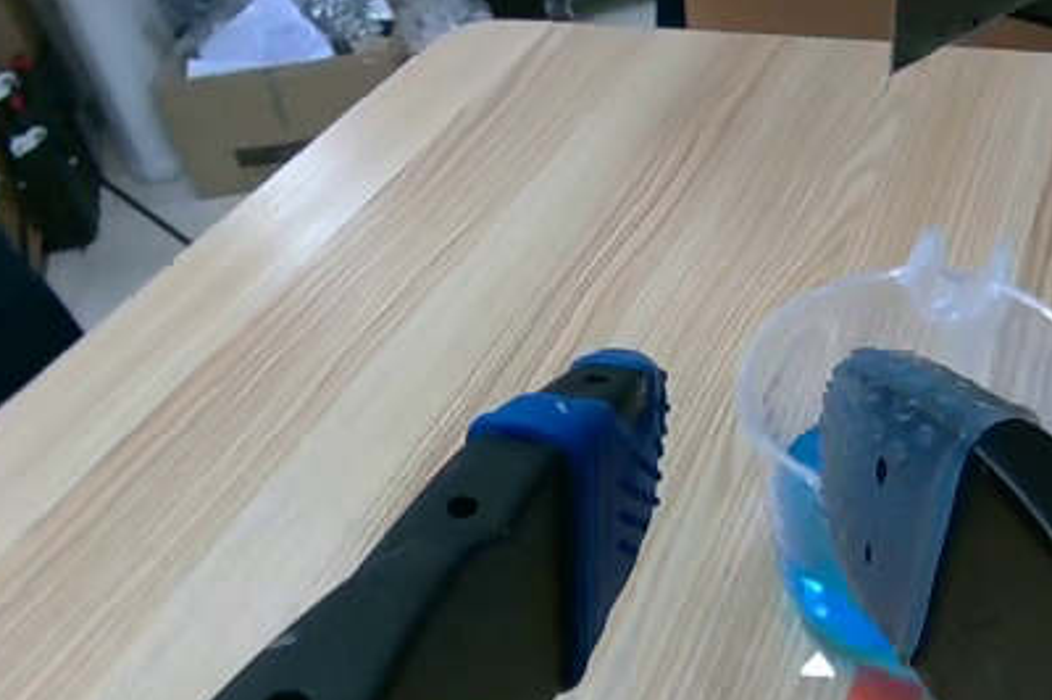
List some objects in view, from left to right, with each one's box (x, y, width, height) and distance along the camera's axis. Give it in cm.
- cardboard box: [155, 39, 247, 158]; 204.3 cm
- blue object: [468, 350, 200, 339]; 12.4 cm
- blue object: [776, 426, 139, 256]; 28.8 cm

